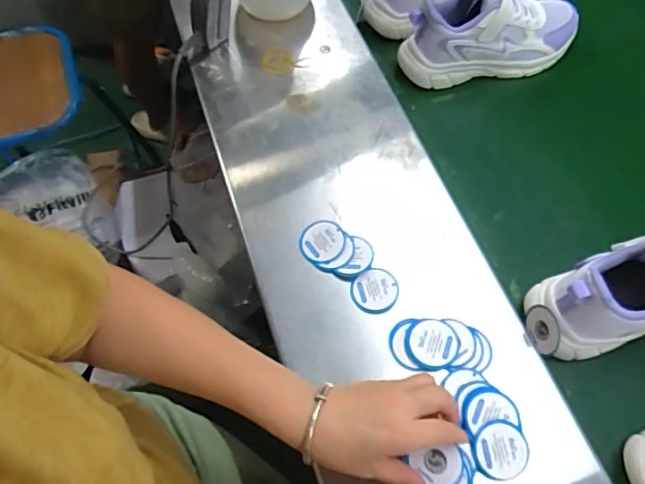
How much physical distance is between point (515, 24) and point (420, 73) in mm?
130

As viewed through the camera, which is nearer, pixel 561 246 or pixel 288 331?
pixel 288 331

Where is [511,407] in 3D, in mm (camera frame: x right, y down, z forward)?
(168, 147, 450)

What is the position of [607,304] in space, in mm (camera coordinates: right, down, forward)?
(245, 54, 437)

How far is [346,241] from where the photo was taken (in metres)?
0.535

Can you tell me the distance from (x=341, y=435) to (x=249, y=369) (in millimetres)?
88

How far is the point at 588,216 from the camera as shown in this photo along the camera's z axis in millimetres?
582

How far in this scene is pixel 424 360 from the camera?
1.565 feet

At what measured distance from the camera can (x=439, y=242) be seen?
21.58 inches

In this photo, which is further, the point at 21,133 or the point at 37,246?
the point at 21,133

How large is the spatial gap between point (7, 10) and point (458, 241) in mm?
1575

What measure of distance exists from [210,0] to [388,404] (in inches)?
20.24

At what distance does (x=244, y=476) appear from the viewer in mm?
588

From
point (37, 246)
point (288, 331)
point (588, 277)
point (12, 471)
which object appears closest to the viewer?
point (12, 471)

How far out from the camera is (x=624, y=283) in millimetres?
506

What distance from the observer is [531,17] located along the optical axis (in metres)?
0.650

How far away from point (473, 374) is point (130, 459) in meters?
0.302

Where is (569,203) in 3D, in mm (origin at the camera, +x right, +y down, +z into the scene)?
(289, -45, 592)

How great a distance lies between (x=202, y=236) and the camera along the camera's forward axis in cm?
94.2

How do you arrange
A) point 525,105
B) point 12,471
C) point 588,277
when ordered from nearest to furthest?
point 12,471 < point 588,277 < point 525,105

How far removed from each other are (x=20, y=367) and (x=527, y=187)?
542 mm

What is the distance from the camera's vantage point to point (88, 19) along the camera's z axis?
1.512m

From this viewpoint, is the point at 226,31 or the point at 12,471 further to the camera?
the point at 226,31
